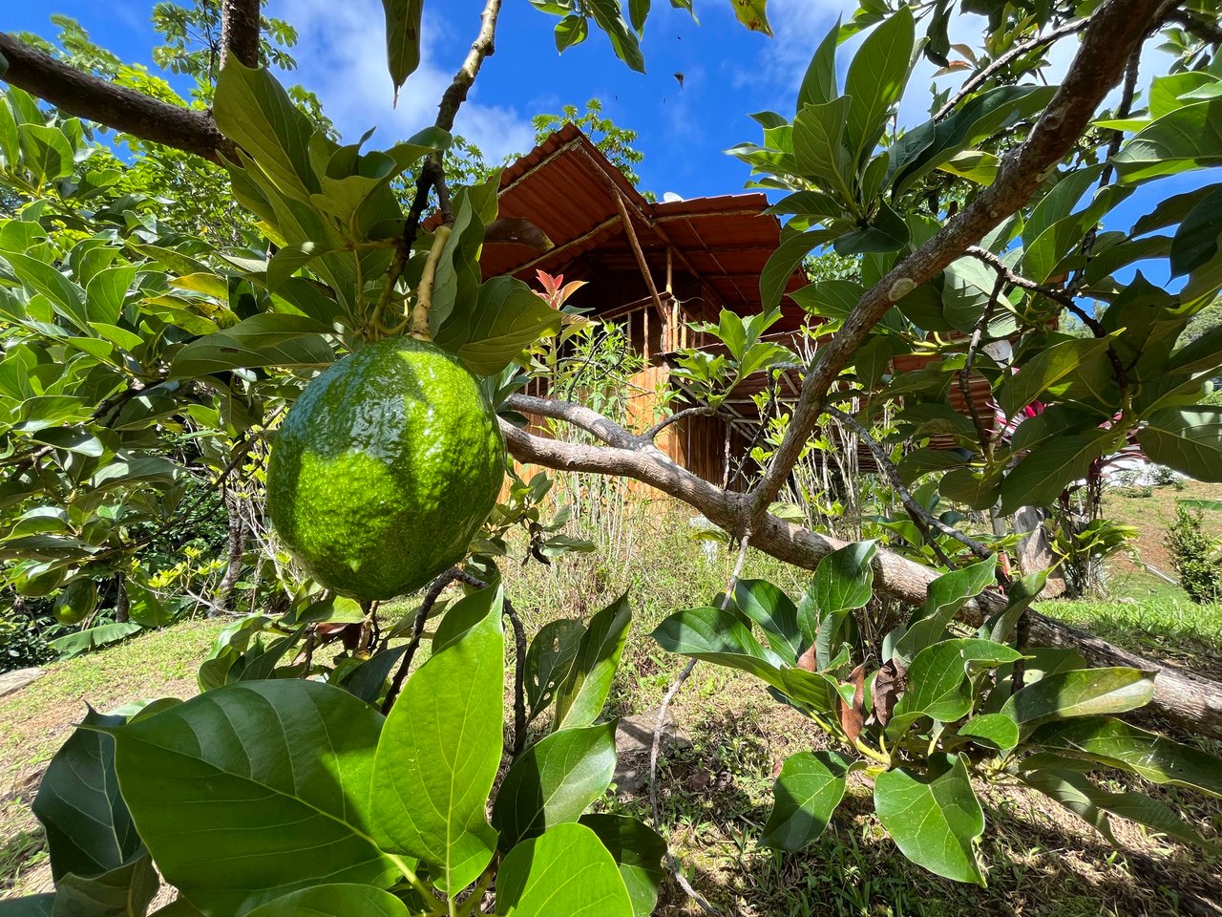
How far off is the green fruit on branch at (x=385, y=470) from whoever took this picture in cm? 32.4
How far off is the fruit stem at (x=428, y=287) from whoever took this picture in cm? 35.0
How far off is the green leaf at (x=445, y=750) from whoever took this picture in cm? 25.9
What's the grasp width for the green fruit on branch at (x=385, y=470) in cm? 11.6
